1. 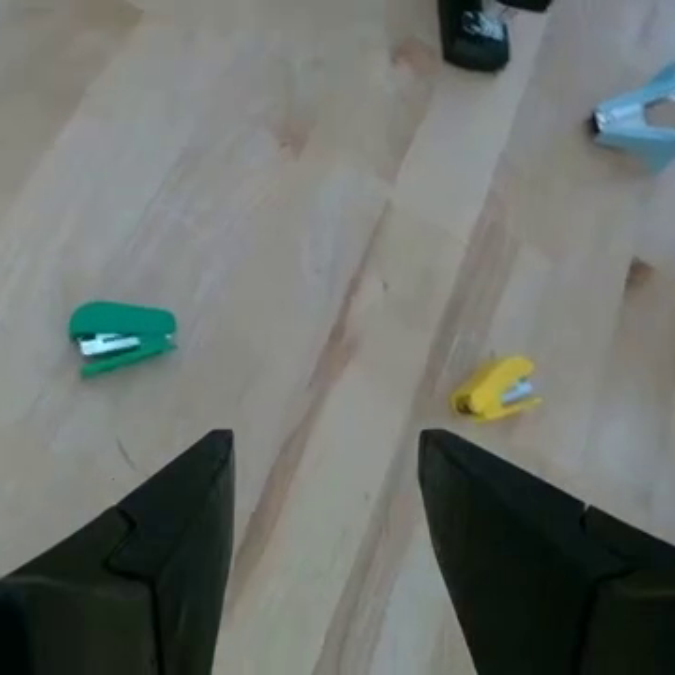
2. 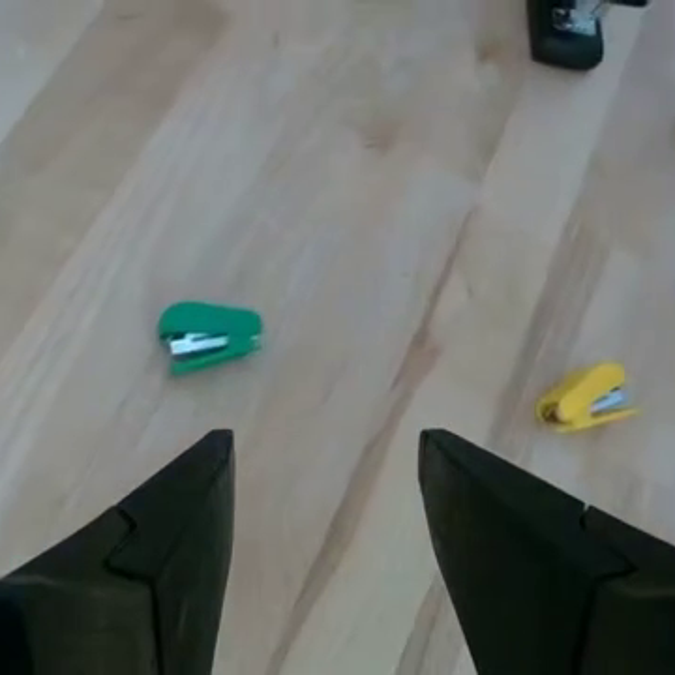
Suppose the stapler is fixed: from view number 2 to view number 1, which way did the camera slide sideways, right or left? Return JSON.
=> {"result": "right"}
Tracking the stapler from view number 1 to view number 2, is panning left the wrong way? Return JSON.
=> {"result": "yes"}
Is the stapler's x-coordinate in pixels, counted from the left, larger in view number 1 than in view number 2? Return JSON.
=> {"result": "no"}
